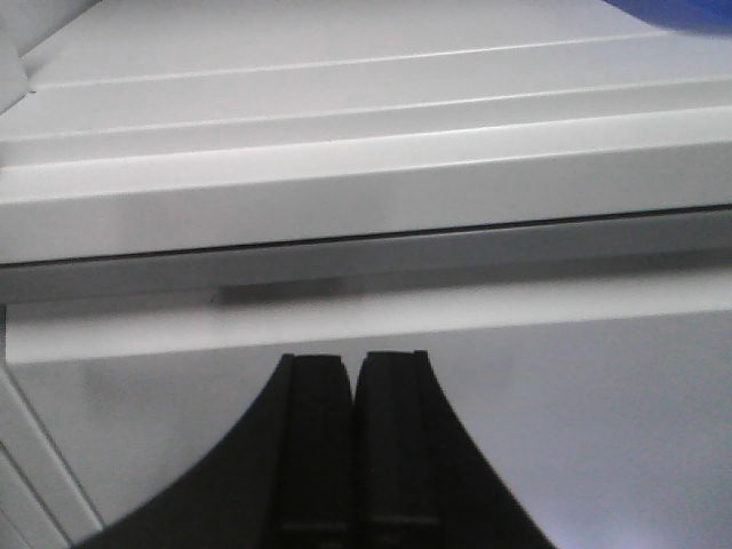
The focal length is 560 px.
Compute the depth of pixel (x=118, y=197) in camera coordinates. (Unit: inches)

Maybe 7.0in.

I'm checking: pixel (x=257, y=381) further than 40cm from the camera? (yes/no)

no

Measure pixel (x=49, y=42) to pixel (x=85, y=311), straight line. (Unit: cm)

approx 16.7cm

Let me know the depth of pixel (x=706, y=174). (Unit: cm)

Around 17.9cm.

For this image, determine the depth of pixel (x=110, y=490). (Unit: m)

Approximately 0.265m.

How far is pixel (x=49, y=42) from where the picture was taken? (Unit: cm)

Close to 30.0cm.

